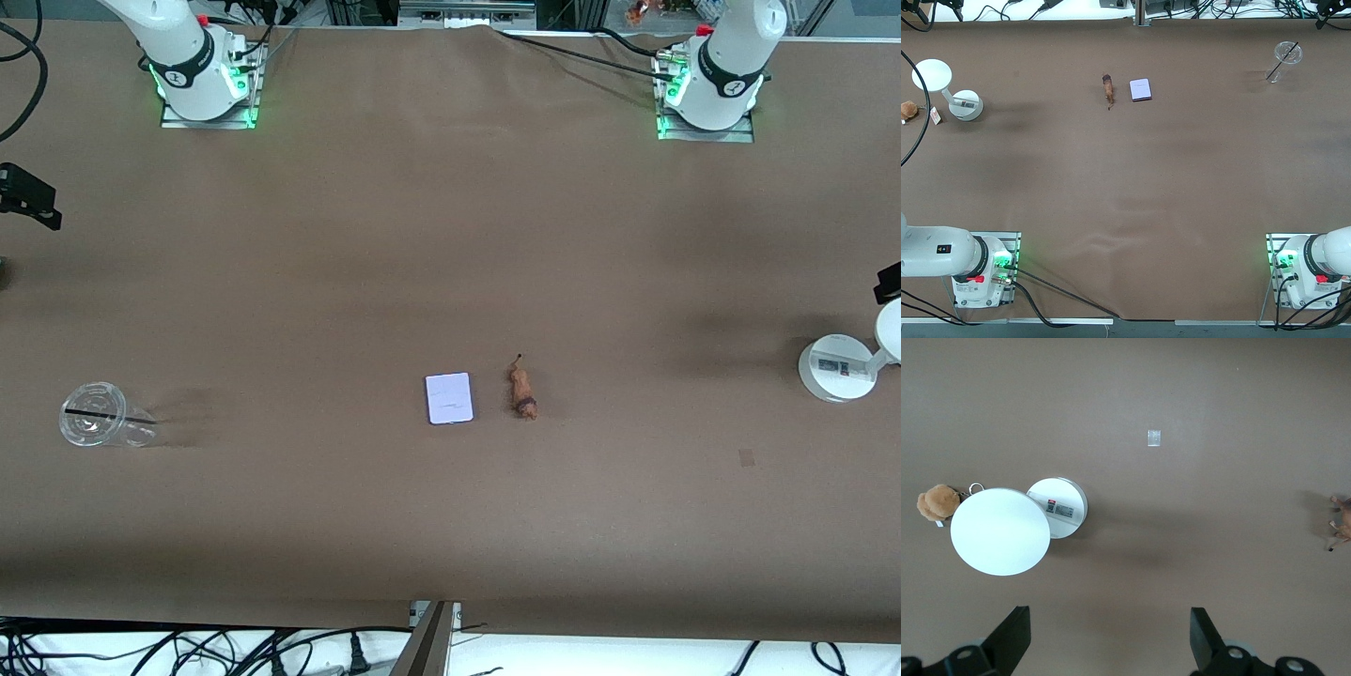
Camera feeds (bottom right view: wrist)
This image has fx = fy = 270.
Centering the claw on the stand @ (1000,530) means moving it 15.1 cm left and 2.1 cm up.
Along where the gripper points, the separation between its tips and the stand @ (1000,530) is 17.7 cm.
